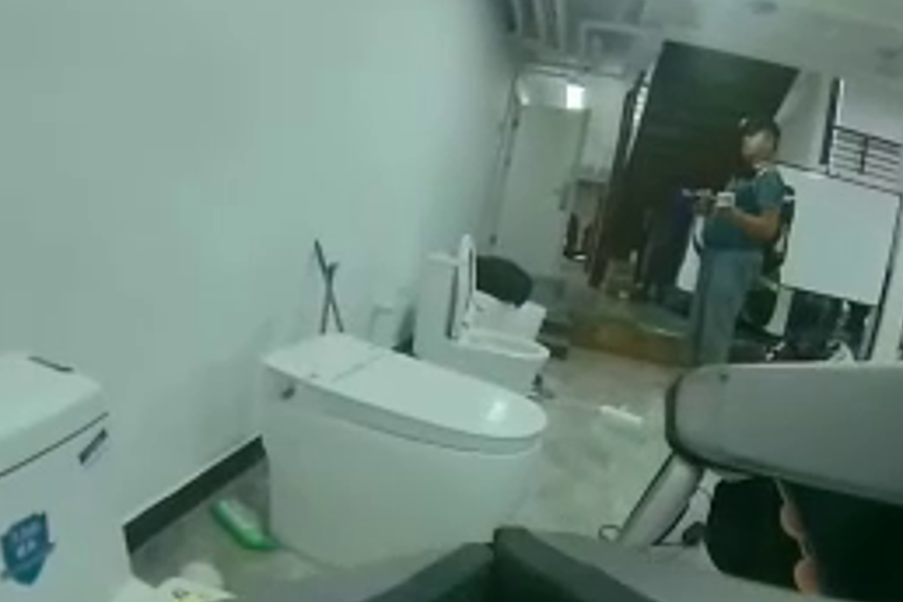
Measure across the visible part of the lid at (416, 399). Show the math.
Actual size ≈ 64.8 cm
Endpoints: (276, 353), (535, 439)
Size in the image = √((535 - 276)² + (439 - 353)²) = 273 px
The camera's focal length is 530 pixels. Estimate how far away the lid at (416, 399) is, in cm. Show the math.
Distance from the camera = focal length × actual size / size in the image = 530 × 64.8 / 273 = 125.8 cm
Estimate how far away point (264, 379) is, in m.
1.179
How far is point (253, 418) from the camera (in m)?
1.587
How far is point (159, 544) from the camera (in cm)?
112.3
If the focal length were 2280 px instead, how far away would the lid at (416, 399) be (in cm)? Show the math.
Distance from the camera = focal length × actual size / size in the image = 2280 × 64.8 / 273 = 541.2 cm
